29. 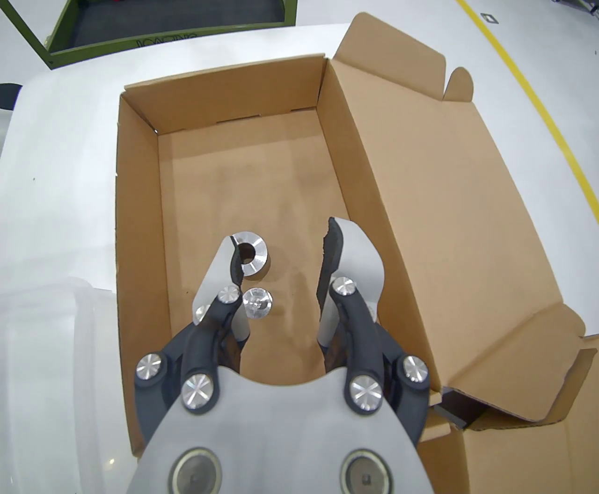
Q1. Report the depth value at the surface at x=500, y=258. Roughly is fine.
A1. About 23 centimetres

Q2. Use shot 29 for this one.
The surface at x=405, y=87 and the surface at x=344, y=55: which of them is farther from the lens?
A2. The surface at x=405, y=87

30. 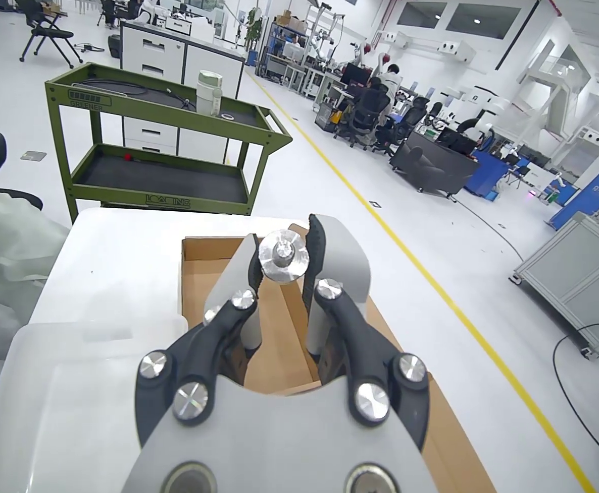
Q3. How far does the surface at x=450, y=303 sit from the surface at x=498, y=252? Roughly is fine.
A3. About 180 centimetres

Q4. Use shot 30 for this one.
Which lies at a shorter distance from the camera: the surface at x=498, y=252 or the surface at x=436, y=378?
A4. The surface at x=436, y=378

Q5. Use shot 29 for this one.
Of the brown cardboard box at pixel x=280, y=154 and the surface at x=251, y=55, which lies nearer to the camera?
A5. The brown cardboard box at pixel x=280, y=154

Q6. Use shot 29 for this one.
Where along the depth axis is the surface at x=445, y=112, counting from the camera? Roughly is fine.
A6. About 30 centimetres

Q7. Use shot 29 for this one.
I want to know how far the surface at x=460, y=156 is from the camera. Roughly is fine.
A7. About 27 centimetres

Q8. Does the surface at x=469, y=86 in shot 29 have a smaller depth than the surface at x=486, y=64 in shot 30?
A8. Yes

